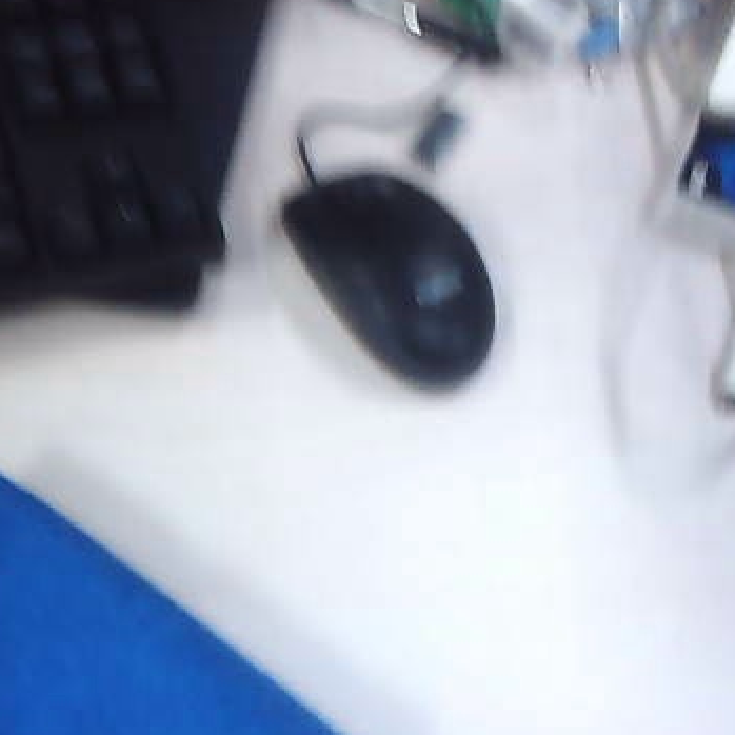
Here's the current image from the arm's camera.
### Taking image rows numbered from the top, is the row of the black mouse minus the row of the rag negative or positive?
Negative.

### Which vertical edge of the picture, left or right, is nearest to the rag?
Left.

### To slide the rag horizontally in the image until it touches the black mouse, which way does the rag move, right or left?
Right.

